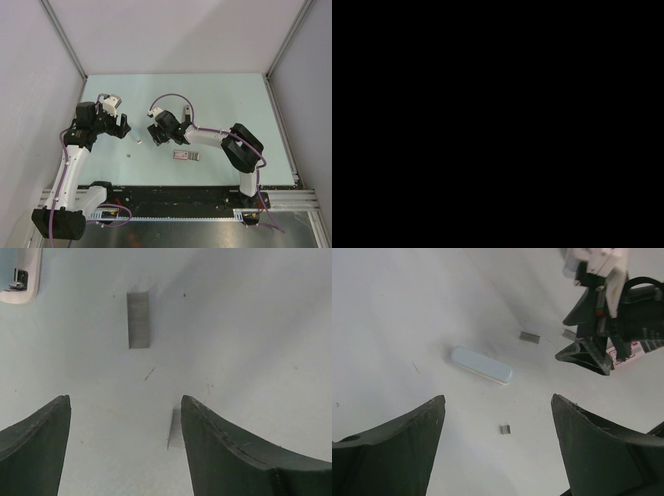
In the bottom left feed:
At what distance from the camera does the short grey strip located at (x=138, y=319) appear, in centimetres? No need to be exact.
19 centimetres

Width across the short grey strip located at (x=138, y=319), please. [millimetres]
14 millimetres

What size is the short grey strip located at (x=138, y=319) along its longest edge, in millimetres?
36 millimetres

